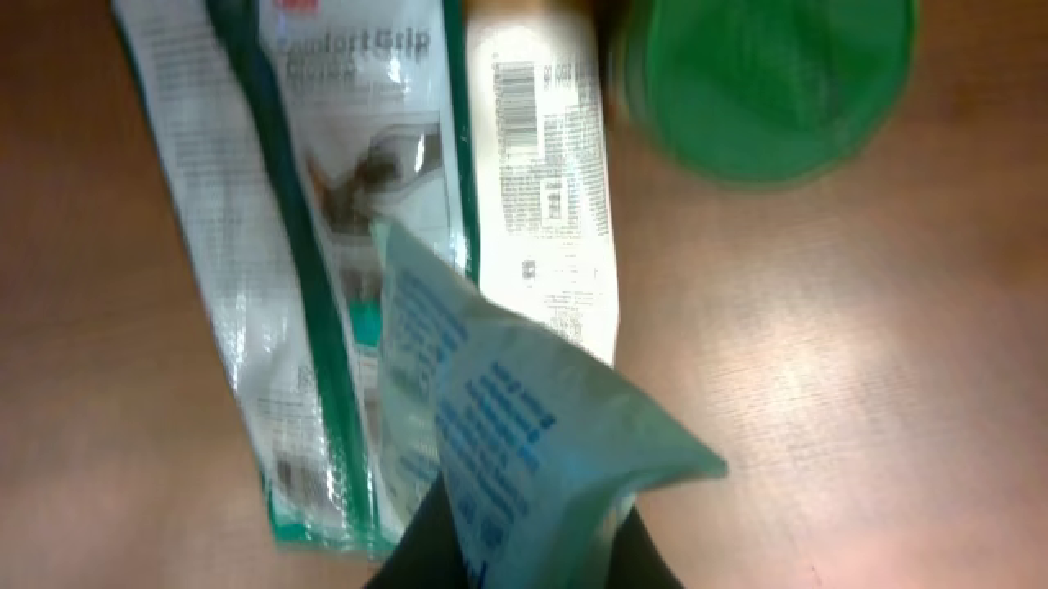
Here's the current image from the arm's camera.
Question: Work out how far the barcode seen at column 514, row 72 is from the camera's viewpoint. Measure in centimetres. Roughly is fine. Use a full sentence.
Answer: In this image, the depth of the barcode seen at column 514, row 72 is roughly 16 centimetres.

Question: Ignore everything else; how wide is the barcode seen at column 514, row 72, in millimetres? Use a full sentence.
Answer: Edge to edge, the barcode seen at column 514, row 72 spans 13 millimetres.

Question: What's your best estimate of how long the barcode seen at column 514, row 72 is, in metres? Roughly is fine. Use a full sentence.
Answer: Judging from the image, the barcode seen at column 514, row 72 is about 0.03 metres long.

